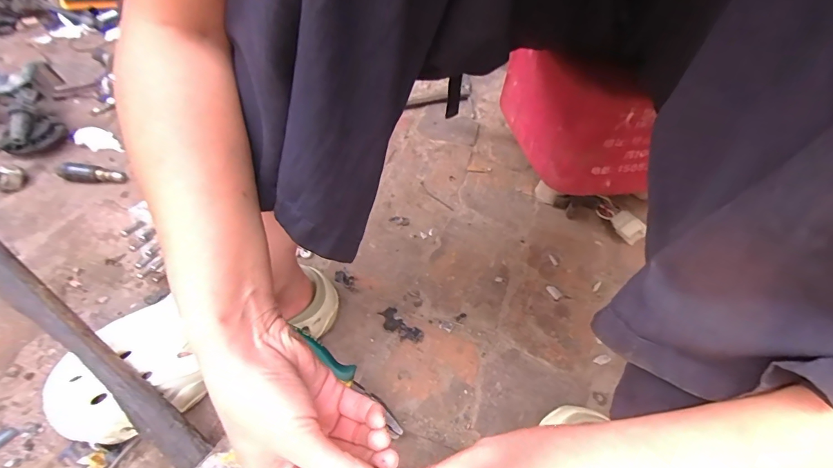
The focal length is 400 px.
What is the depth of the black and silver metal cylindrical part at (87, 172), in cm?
57.0
